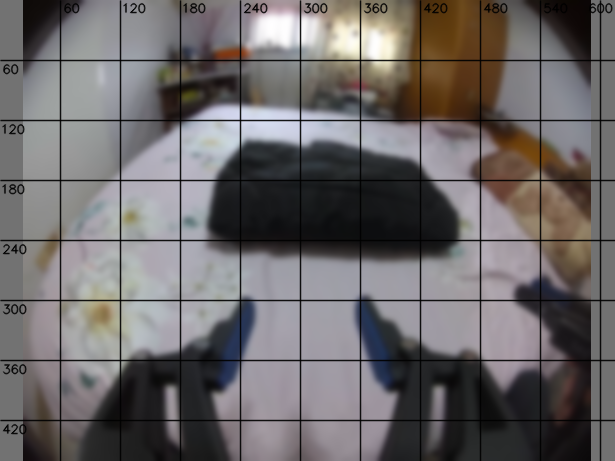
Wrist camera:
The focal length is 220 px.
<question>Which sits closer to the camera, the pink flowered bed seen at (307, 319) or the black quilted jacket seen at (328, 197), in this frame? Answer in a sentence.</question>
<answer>It looks like the pink flowered bed is nearer.</answer>
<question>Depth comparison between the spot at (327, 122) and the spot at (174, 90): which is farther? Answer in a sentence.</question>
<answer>I'd go with the spot at (174, 90).</answer>
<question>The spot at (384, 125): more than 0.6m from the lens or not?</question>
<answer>Yes</answer>
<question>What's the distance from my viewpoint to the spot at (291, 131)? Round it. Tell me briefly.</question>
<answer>0.77m, roughly.</answer>
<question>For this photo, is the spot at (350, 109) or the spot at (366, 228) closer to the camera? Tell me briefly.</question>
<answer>Going with the spot at (366, 228).</answer>
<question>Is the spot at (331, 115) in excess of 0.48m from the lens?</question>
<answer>Yes</answer>
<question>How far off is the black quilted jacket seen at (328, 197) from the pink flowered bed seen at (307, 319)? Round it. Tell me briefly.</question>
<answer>About 0.18m, straight-line.</answer>
